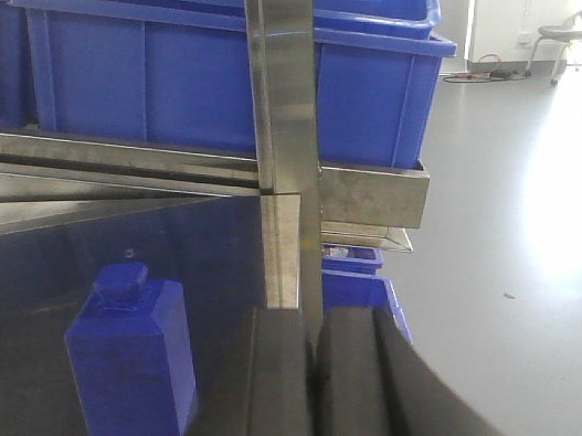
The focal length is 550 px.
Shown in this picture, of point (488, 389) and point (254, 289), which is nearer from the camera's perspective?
point (254, 289)

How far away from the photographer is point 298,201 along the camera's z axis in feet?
1.845

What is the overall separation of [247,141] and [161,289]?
371 mm

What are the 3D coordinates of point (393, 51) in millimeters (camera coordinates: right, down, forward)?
(111, -181, 581)

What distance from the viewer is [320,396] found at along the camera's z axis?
0.090 meters

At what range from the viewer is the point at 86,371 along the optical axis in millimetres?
264

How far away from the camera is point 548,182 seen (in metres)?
2.426

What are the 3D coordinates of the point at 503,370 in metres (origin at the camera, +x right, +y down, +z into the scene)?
(0.523, 0.376, 1.347)

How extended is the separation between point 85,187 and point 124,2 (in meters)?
0.200

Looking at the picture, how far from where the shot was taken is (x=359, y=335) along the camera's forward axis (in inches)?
4.06

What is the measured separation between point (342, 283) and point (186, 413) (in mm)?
958

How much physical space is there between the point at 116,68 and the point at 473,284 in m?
1.399

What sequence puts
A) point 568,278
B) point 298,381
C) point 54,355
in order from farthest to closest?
point 568,278, point 54,355, point 298,381

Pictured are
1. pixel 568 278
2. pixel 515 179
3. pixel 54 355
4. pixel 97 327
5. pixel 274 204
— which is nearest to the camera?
pixel 97 327

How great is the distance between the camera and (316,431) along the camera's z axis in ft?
0.271

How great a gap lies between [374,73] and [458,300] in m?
1.195

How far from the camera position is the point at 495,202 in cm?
226.1

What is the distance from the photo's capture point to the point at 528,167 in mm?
2625

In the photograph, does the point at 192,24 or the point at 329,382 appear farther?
the point at 192,24

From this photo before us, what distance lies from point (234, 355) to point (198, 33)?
0.540 m

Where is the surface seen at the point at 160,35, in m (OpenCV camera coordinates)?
(-0.139, -0.195, 0.585)

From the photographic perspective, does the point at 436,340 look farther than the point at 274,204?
Yes

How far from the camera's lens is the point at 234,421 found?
0.267ft
